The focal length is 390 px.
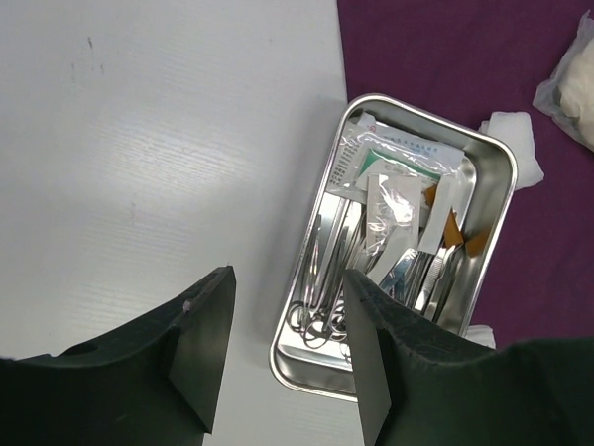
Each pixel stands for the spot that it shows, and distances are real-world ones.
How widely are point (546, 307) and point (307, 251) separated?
0.26m

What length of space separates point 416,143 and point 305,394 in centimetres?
24.6

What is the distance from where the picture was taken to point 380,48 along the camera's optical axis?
13.21 inches

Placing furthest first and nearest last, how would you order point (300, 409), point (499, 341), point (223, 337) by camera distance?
point (499, 341) > point (300, 409) > point (223, 337)

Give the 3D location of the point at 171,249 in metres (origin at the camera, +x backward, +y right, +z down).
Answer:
(-0.319, -0.103, 0.022)

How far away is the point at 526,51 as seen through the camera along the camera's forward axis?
35.9 centimetres

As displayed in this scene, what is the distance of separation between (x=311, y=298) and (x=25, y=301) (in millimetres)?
229

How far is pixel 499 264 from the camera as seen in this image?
371 mm

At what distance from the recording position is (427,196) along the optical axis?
0.34 m

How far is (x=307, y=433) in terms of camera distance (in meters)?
0.35

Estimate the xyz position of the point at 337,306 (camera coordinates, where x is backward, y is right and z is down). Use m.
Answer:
(-0.340, 0.036, 0.074)

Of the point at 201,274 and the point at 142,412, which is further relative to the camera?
the point at 201,274

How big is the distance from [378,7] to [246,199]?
199 mm

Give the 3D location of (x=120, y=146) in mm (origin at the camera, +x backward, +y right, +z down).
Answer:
(-306, -138, -60)

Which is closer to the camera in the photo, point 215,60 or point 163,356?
point 163,356

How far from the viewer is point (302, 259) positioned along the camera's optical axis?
0.30 meters

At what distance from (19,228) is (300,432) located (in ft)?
0.96

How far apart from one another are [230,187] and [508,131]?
0.25 metres

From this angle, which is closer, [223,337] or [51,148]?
[223,337]

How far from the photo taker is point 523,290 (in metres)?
0.38

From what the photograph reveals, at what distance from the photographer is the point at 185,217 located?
32.0cm

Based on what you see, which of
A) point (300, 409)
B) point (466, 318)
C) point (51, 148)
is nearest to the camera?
point (51, 148)

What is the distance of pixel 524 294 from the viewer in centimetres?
37.8
